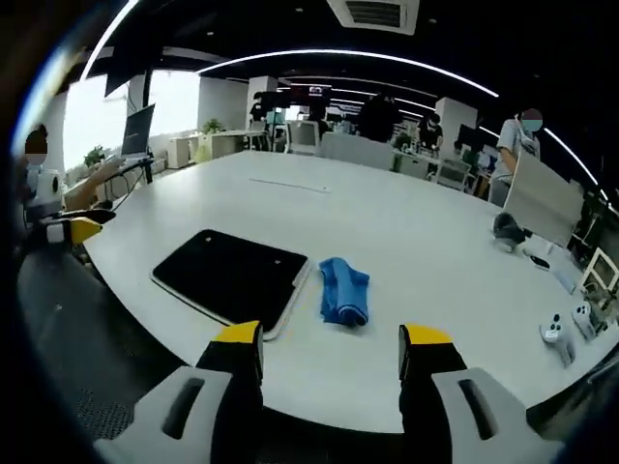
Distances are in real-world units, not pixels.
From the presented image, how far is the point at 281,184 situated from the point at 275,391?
2.045 ft

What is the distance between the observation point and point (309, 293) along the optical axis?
0.268 m

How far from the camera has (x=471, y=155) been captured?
9.027 feet

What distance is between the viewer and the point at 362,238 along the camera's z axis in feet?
1.354

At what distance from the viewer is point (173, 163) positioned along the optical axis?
3.447 metres

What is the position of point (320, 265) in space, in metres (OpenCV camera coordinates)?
(-0.001, 0.044, 0.295)

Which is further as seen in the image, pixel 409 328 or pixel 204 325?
pixel 204 325

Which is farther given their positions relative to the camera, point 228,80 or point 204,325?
point 228,80

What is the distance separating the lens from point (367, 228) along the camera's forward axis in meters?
0.452

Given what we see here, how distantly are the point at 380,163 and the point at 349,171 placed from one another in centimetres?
33.8

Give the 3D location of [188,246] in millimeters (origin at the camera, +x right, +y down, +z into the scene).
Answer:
(-244, 19, 317)

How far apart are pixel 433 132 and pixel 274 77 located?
16.900 ft

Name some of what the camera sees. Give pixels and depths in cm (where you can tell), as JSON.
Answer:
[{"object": "crumpled blue cloth", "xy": [343, 291], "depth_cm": 23.4}, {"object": "flat dark rectangular mirror", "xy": [231, 275]}, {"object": "white table", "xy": [387, 242], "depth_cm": 40.9}]

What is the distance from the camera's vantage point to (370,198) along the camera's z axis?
2.096 feet

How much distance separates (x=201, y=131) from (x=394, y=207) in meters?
4.819

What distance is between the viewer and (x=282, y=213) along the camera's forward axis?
0.478m

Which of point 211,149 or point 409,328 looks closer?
point 409,328

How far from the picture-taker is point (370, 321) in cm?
23.5
